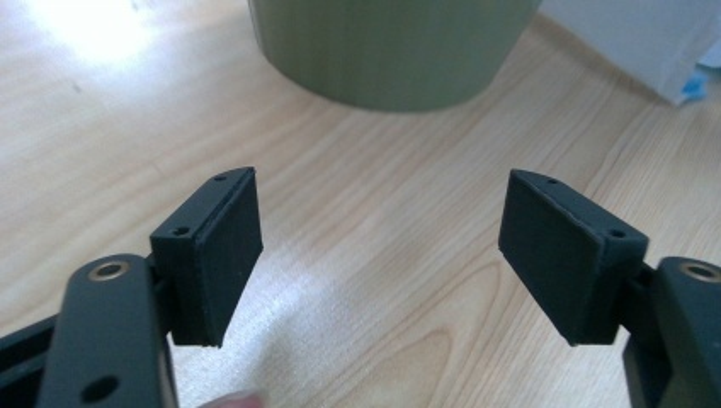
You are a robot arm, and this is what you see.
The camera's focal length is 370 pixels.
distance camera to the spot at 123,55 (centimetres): 20.5
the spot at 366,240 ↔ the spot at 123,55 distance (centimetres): 17.4
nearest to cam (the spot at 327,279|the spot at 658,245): spot at 327,279
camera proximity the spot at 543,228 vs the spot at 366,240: spot at 543,228
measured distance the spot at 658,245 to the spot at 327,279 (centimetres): 15.8
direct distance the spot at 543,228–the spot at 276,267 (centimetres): 9.8
